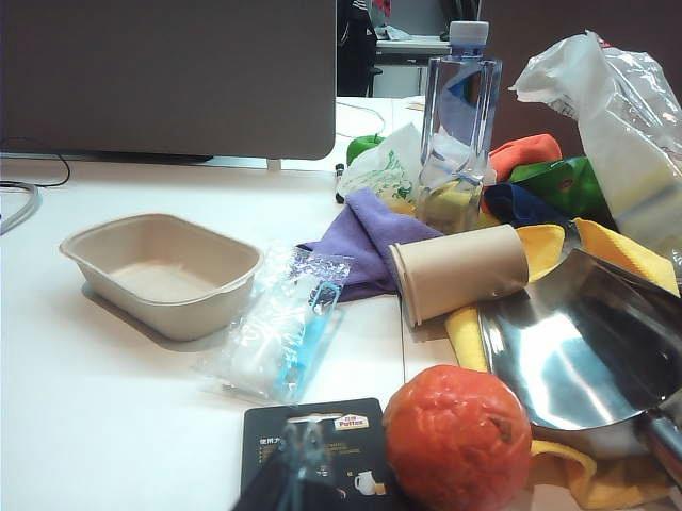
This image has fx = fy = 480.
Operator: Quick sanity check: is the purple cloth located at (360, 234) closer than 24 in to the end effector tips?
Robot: Yep.
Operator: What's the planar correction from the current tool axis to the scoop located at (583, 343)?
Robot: 6.2 in to the right, then 4.1 in down.
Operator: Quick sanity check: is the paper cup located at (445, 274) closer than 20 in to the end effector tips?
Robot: Yep.
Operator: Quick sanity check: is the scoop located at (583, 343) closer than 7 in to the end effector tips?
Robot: Nope.
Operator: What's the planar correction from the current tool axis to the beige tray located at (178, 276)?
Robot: 6.7 in to the left, then 5.4 in down.
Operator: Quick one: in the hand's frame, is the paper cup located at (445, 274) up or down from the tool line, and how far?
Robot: 3.4 in down.
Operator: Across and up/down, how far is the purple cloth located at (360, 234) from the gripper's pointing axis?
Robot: 0.3 in to the right, then 4.0 in down.
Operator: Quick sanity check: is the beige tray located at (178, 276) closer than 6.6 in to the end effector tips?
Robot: Nope.
